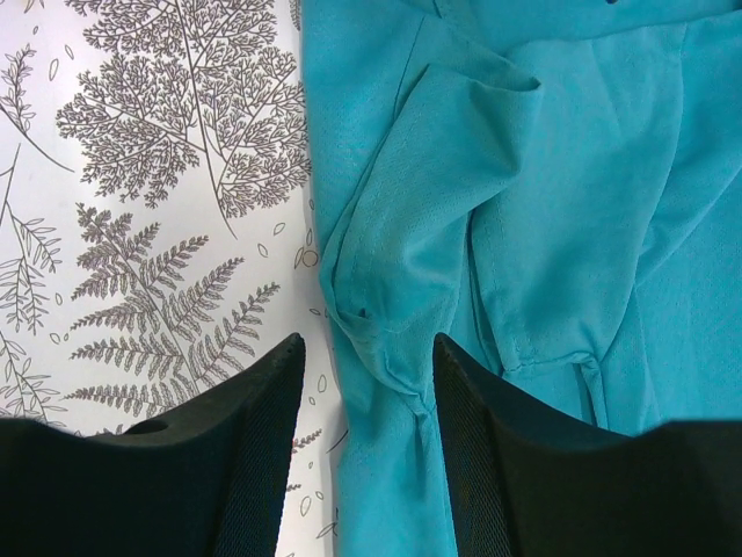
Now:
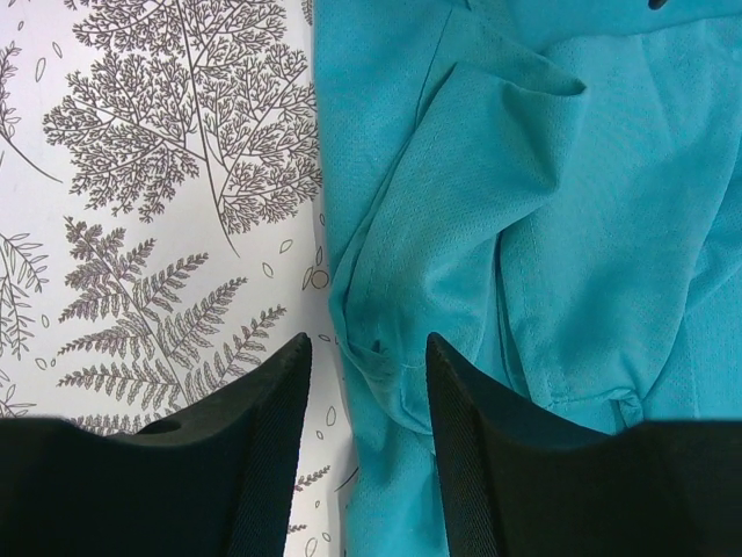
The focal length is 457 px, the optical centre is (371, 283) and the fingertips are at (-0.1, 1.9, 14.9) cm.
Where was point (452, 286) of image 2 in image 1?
[429, 260]
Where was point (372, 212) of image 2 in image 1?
[356, 197]
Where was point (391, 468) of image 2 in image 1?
[377, 427]
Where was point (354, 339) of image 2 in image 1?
[342, 307]
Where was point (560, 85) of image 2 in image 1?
[519, 82]
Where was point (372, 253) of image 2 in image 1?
[357, 232]
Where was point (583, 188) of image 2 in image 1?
[543, 173]
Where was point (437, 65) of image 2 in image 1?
[412, 66]
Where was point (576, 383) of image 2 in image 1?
[541, 347]
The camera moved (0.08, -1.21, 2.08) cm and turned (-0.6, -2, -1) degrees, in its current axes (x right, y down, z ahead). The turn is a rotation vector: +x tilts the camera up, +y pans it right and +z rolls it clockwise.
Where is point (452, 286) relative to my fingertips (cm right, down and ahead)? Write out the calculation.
Match in image 1: (429, 260)
Lens distortion: small
With the camera's turn undone = (429, 260) rotated by (0.6, 2, 1) degrees = (446, 256)
Disparity in y = 256 − 286 = -30 px
Pixels from centre = 256 − 283 = -27 px
Depth = (focal length × move down − pixels from centre × move ahead) ÷ disparity = (457 × (-1.21) − (-27) × 2.08) ÷ (-30) = (-552.97 − (-56.16)) ÷ (-30) = -496.81 ÷ (-30) = 16.6 cm
Right of the camera = (x − centre x) × depth ÷ focal length = (452 − 371) × 16.6 ÷ 457 = 2.9 cm
Down from the camera = (y − centre y) × depth ÷ focal length = (286 − 283) × 16.6 ÷ 457 = 0.1 cm
From the fingertips = (right, down, depth) − fingertips = (2.9, 0.1, 16.6) − (-0.1, 1.9, 14.9) = (3.0, -1.8, 1.7) cm
Between the fingers? no
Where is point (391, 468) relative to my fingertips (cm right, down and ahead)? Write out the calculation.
Match in image 1: (377, 427)
Lens distortion: small
With the camera's turn undone = (377, 427) rotated by (0.6, 2, 1) degrees = (390, 422)
Disparity in y = 422 − 468 = -46 px
Pixels from centre = 422 − 283 = 139 px
Depth = (focal length × move down − pixels from centre × move ahead) ÷ disparity = (457 × (-1.21) − 139 × 2.08) ÷ (-46) = (-552.97 − 289.12) ÷ (-46) = -842.09 ÷ (-46) = 18.3 cm
Right of the camera = (x − centre x) × depth ÷ focal length = (391 − 371) × 18.3 ÷ 457 = 0.8 cm
Down from the camera = (y − centre y) × depth ÷ focal length = (468 − 283) × 18.3 ÷ 457 = 7.4 cm
From the fingertips = (right, down, depth) − fingertips = (0.8, 7.4, 18.3) − (-0.1, 1.9, 14.9) = (0.9, 5.5, 3.4) cm
Between the fingers? no
